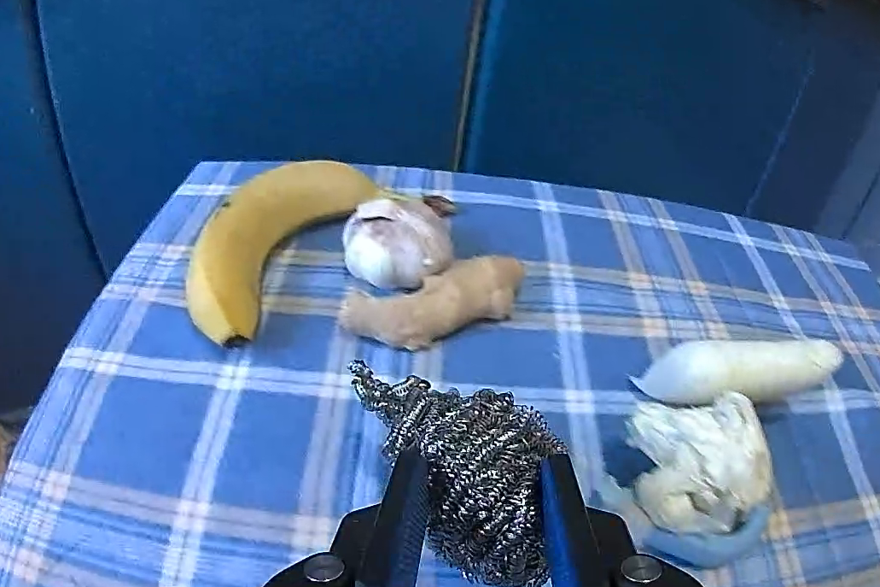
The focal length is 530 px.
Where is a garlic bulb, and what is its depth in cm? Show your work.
Position in the image: (398, 243)
Opposite edges: (343, 243), (451, 243)
Span in pixels = 451 - 343 = 108 px
True span ≈ 5.3 cm
Depth = focal length * true span / span in pixels = 530 * 5.3 / 108 = 26.0 cm
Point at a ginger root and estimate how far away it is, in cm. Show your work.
Position in the image: (479, 289)
Opposite edges: (349, 329), (519, 283)
Span in pixels = sqrt((519 - 349)^2 + (329 - 283)^2) = 176 px
True span ≈ 8.5 cm
Depth = focal length * true span / span in pixels = 530 * 8.5 / 176 = 25.6 cm
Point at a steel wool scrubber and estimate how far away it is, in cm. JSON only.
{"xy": [483, 447], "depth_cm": 12.0}
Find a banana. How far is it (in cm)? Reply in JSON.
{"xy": [284, 200], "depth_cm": 26.2}
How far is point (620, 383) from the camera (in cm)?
24.2
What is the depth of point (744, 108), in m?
0.571
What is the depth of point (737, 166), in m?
0.646
